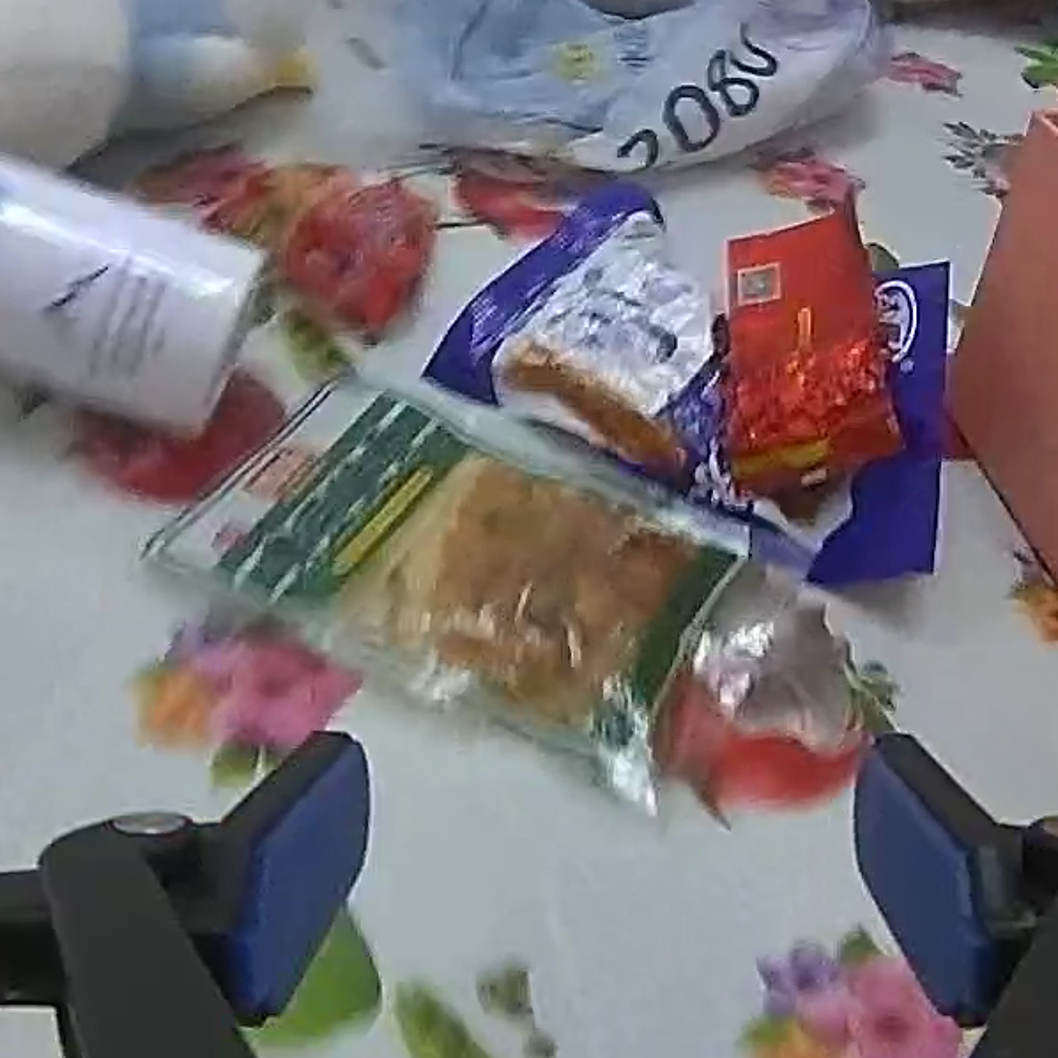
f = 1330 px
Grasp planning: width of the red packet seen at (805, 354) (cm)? 5.2 cm
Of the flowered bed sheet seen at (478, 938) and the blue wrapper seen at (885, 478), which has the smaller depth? the flowered bed sheet
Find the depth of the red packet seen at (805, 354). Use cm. 40.2 cm
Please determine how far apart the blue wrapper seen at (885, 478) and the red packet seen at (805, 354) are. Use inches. 1.8 in
